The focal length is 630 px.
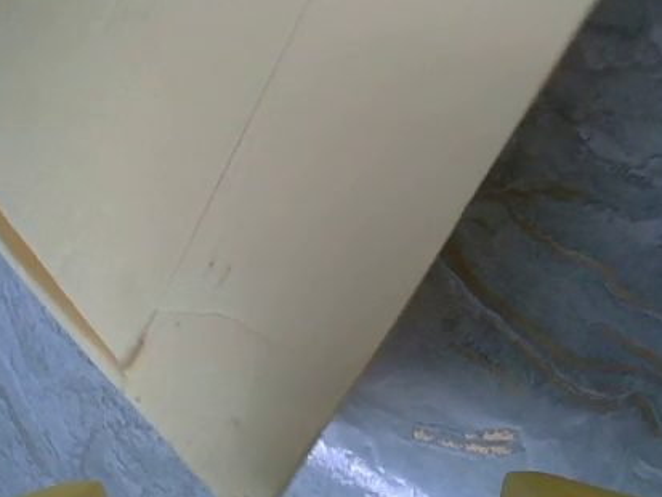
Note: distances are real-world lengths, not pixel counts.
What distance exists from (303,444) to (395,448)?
0.161 feet

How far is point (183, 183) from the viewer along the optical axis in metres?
0.117

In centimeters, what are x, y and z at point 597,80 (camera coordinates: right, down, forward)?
(5.1, -3.2, 12.5)

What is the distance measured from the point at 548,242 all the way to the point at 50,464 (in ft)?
0.585

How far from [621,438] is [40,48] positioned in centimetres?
15.0

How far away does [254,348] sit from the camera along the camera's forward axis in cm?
10.7

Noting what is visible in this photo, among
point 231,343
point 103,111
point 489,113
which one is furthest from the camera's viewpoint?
point 103,111

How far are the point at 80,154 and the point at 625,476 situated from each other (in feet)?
0.422

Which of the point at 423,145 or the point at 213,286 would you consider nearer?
the point at 423,145

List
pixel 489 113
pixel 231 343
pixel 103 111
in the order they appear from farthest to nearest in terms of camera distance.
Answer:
pixel 103 111 > pixel 231 343 > pixel 489 113

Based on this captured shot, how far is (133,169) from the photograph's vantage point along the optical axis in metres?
0.125

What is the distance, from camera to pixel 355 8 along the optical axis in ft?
0.321

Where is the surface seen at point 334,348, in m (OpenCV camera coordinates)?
(0.000, 0.016, 0.099)

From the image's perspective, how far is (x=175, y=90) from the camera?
0.390 ft

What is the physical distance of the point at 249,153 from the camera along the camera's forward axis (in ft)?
0.356

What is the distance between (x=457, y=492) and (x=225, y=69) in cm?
10.0

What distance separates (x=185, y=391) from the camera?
116mm

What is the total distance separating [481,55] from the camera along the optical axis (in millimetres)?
87

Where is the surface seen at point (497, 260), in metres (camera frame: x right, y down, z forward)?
(0.035, 0.003, 0.133)

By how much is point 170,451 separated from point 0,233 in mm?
78

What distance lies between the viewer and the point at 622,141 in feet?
0.400

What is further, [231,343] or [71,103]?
[71,103]

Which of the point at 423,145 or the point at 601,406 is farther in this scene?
the point at 601,406
